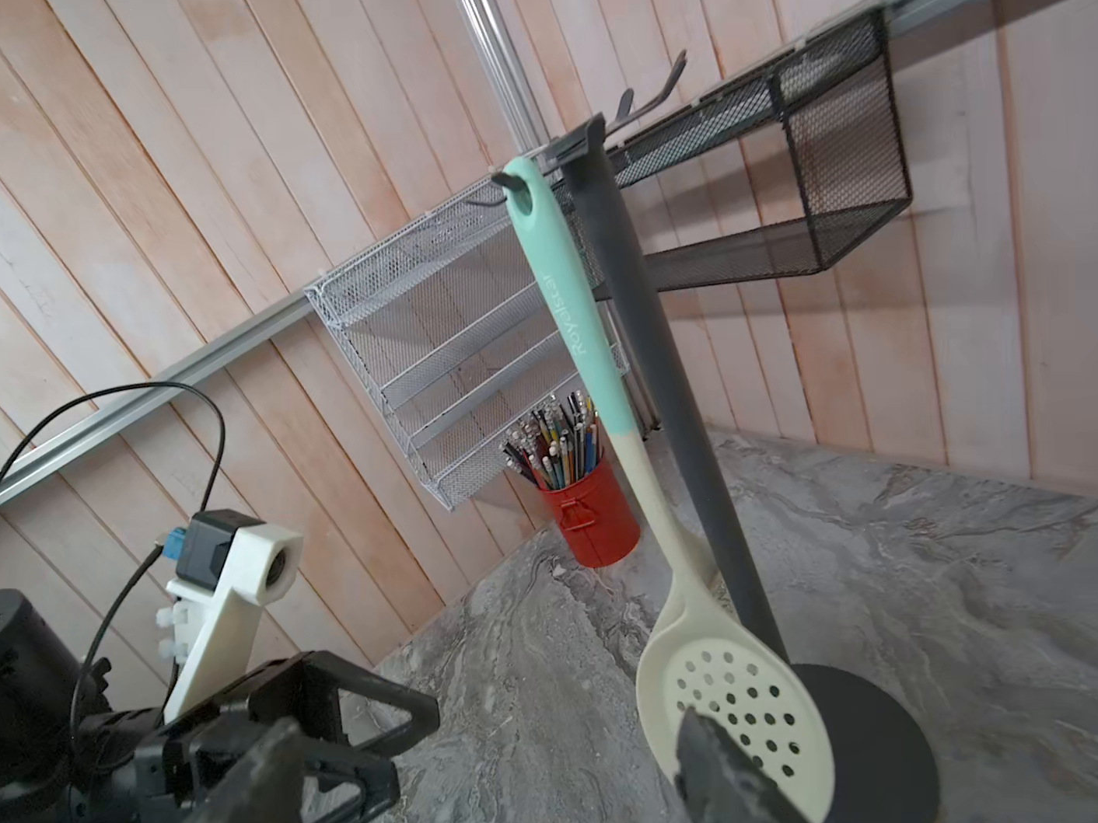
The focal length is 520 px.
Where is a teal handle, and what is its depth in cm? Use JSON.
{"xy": [536, 213], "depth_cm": 20.0}
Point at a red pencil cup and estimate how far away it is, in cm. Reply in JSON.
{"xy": [592, 514], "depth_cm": 60.4}
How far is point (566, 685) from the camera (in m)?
0.53
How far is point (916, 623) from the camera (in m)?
0.40
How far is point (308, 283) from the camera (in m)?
0.67
